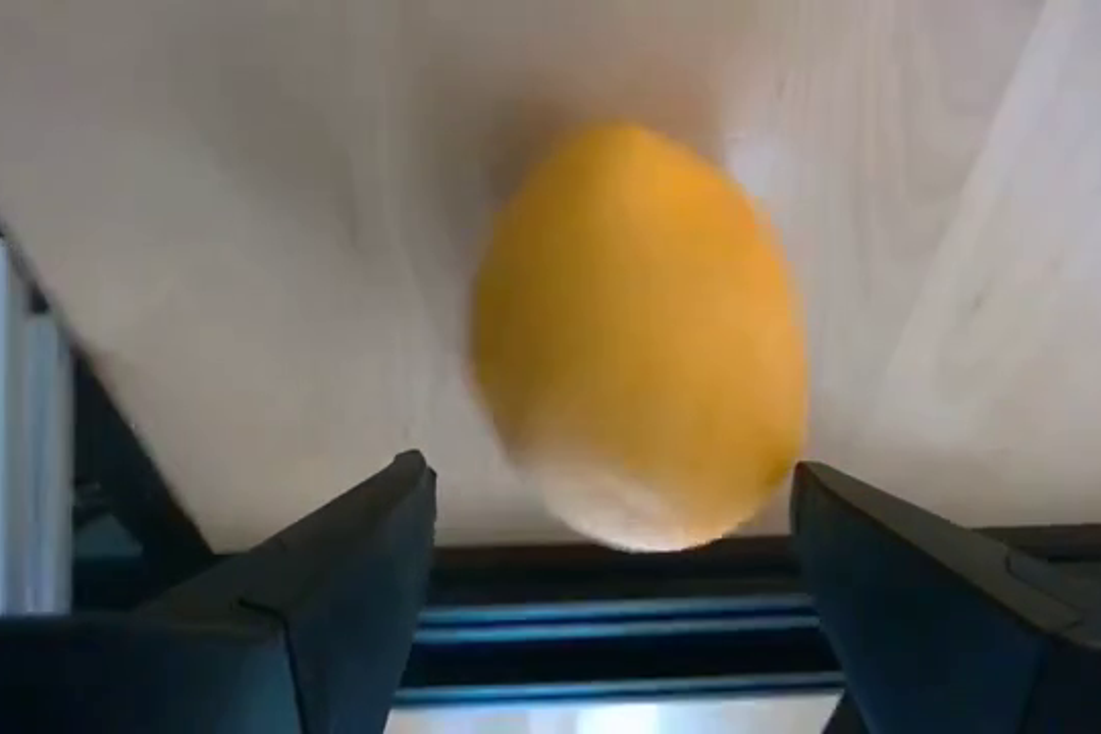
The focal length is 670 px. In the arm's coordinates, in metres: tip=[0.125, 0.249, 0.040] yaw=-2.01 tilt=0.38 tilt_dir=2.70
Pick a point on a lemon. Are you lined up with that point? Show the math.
Lemon: pixel (641, 337)
Going straight down, the gripper lands at: (627, 482)
Error right in the image: about 0.000 m
Error up in the image: about 0.029 m
Image right, in the arm's axes = (cos(yaw), sin(yaw)) = (cos(-2.01), sin(-2.01)) = (-0.425, -0.905)
Image up, in the arm's axes = (-sin(yaw), cos(yaw)) = (0.905, -0.425)
Move = error right * image right + error up * image up = 0.000 * (-0.425, -0.905) + 0.029 * (0.905, -0.425) = (0.026, -0.012) m
Target = tip + move = (0.125, 0.249) + (0.026, -0.012) = (0.151, 0.237) m
Distance to move = sqrt(0.026^2 + (-0.012)^2) = 0.029 m
Lined up (within 0.02 m)? 0.029 >= 0.02, so no
